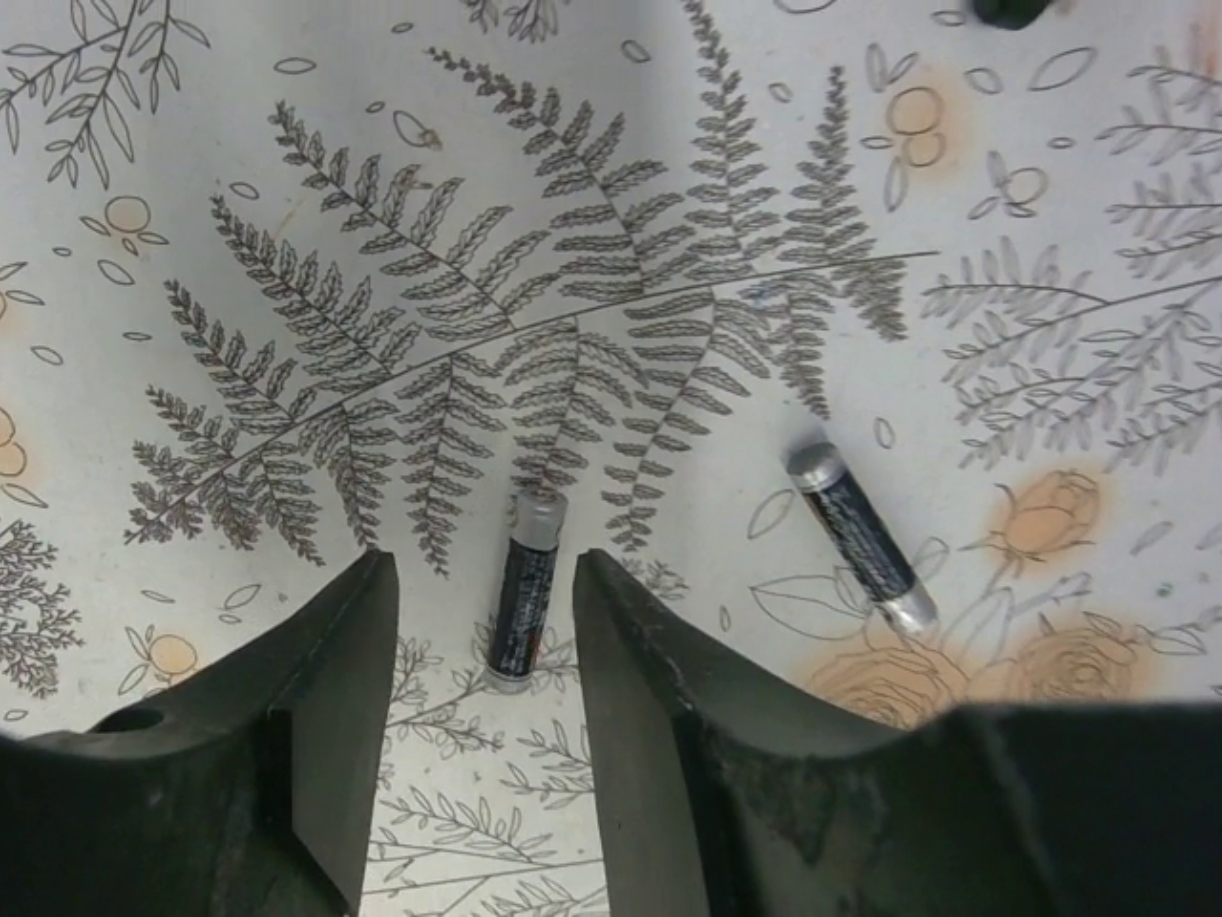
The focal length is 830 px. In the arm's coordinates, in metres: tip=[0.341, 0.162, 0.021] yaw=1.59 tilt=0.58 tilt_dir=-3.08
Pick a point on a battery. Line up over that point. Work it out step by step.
Battery: pixel (539, 505)
Where the gripper would land: (488, 531)
Gap right in the picture ≈ 0.010 m
Gap up in the picture ≈ 0.005 m
Picture right, in the arm's axes = (cos(yaw), sin(yaw)) = (cos(1.59), sin(1.59)) = (-0.019, 1.000)
Picture up, in the arm's axes = (-sin(yaw), cos(yaw)) = (-1.000, -0.019)
Move = gap right × picture right + gap up × picture up = 0.010 × (-0.019, 1.000) + 0.005 × (-1.000, -0.019) = (-0.005, 0.010) m
Target = tip + move = (0.341, 0.162) + (-0.005, 0.010) = (0.336, 0.172) m
Length of the move = √((-0.005)² + 0.010²) = 0.011 m
Lined up before moving (within 0.02 m)? 0.011 < 0.02, so yes
